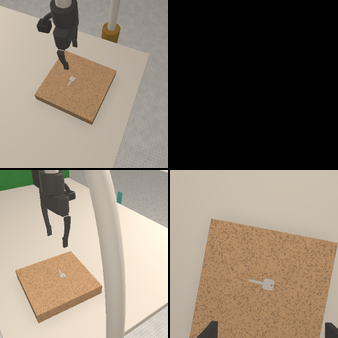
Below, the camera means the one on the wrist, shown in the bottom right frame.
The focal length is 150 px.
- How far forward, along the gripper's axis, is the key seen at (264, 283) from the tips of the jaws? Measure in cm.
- That'd be 16.2 cm.
